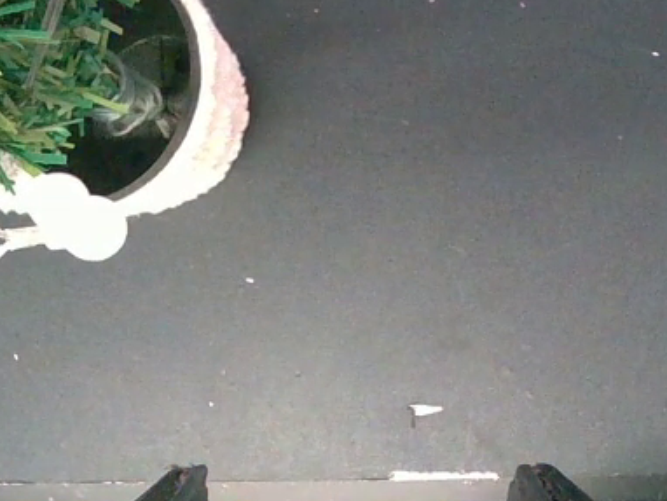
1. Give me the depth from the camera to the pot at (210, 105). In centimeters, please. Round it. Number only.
25
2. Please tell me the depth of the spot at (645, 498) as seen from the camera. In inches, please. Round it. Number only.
11
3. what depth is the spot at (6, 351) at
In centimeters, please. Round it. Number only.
34
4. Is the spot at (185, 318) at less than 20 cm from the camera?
No.
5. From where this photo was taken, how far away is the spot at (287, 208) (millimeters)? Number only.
307
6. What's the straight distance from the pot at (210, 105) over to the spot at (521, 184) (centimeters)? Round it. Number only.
13
